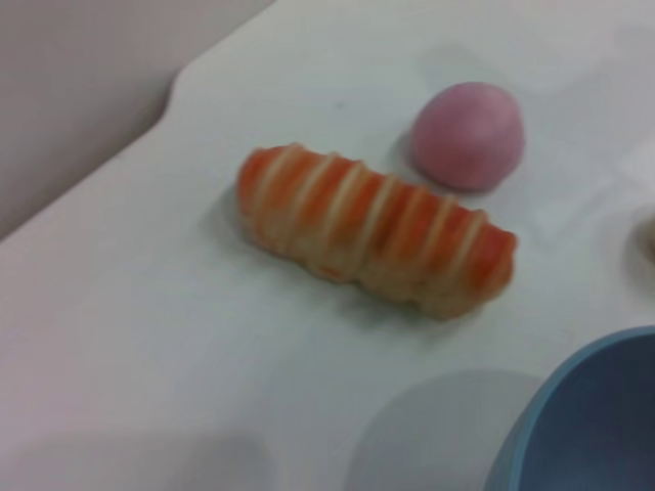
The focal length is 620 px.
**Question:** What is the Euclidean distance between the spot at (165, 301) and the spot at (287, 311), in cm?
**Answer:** about 5.8 centimeters

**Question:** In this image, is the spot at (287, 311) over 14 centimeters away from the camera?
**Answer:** yes

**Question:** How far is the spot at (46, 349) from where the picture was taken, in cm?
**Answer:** about 27.9 centimeters

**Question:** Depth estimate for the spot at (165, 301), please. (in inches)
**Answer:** about 11.8 inches

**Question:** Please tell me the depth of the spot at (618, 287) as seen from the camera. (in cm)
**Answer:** about 33.0 centimeters

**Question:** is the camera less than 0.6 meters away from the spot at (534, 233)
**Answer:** yes

